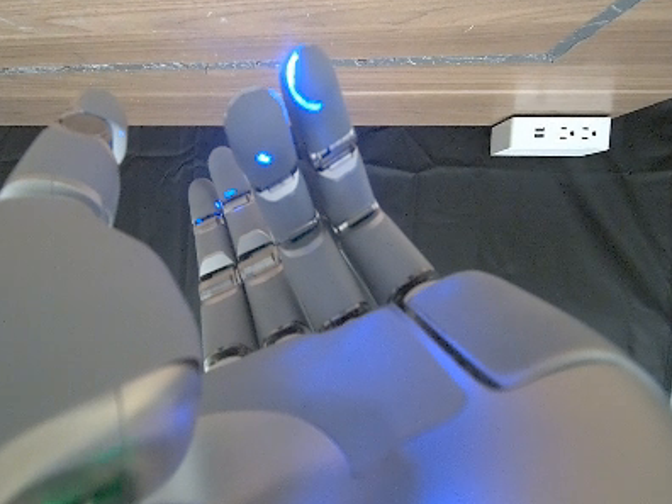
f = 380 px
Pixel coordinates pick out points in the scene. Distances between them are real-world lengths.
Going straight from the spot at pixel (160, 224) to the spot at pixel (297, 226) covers 631 mm.
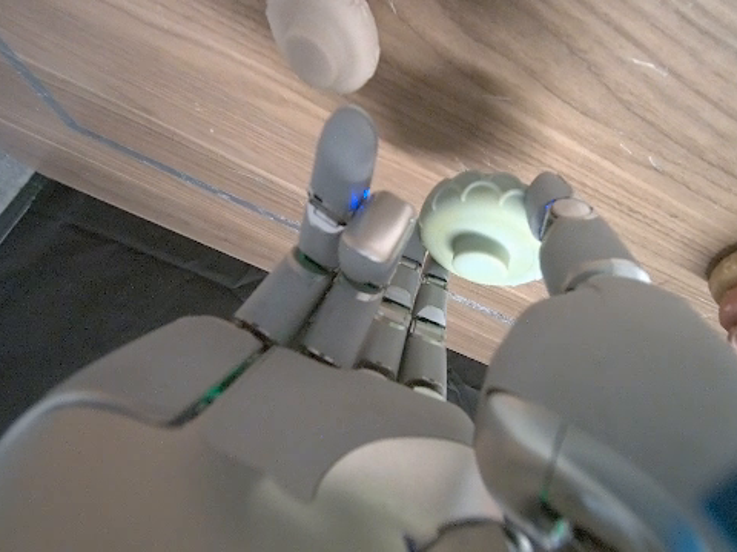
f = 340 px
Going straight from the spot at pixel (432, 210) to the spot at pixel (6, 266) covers 735 mm.
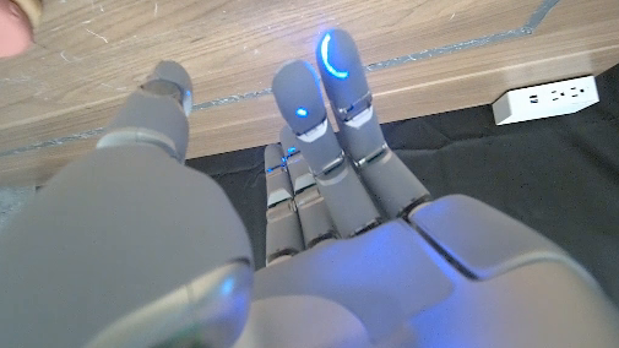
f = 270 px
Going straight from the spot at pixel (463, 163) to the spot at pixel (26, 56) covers 664 mm.
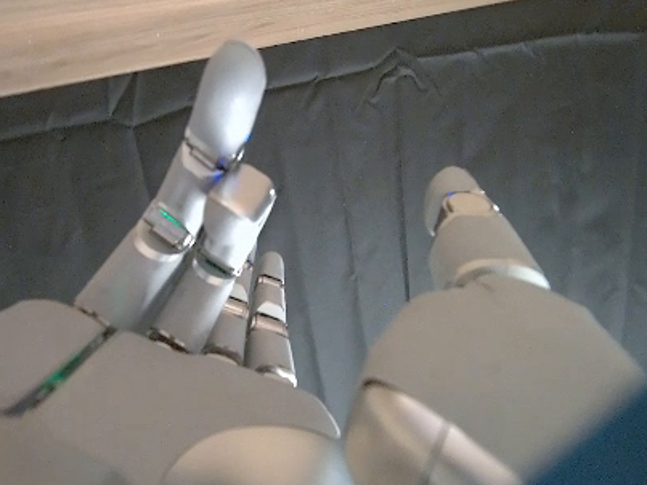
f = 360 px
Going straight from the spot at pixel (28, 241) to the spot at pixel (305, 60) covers 470 mm.
